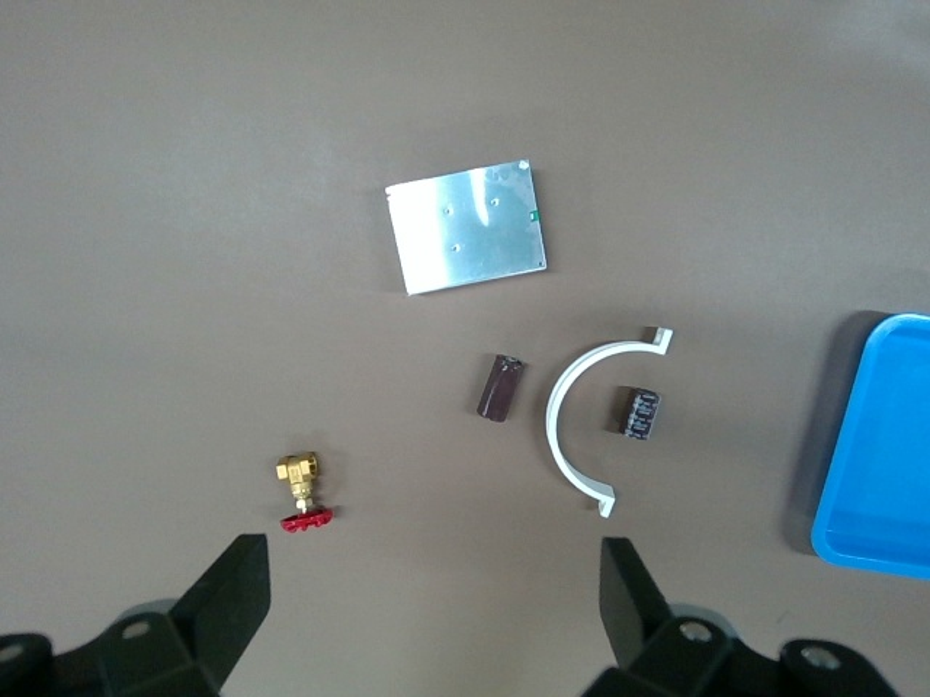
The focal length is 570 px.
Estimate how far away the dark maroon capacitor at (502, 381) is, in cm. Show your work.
True span: about 6.4 cm
Opposite edges: (489, 419), (511, 358)
Span in pixels = sqrt((511 - 489)^2 + (419 - 358)^2) = 65 px
Depth = focal length * true span / span in pixels = 570 * 6.4 / 65 = 56.1 cm
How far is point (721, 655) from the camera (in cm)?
9.8
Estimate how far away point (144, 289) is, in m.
0.558
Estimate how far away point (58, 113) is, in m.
0.531
